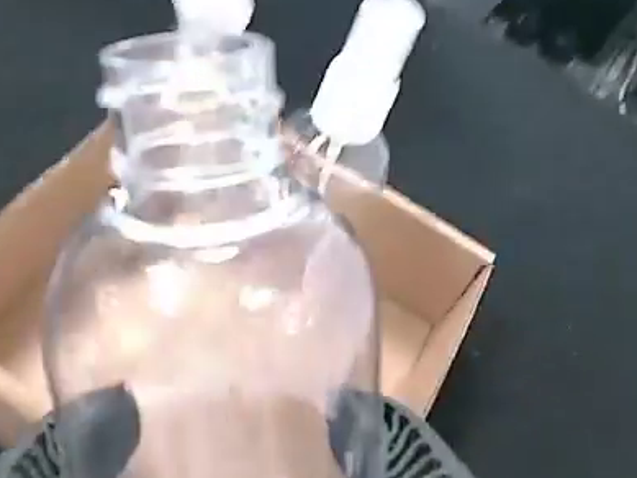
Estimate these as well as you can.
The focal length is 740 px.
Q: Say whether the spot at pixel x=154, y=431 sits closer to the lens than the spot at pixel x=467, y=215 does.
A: Yes.
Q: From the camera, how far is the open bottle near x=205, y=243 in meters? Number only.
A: 0.084
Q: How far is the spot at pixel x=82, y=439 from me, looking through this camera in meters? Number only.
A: 0.091
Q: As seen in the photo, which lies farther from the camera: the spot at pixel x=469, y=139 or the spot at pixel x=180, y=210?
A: spot at pixel x=469, y=139
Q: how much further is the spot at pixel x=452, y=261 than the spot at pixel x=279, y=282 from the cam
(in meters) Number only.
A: 0.206
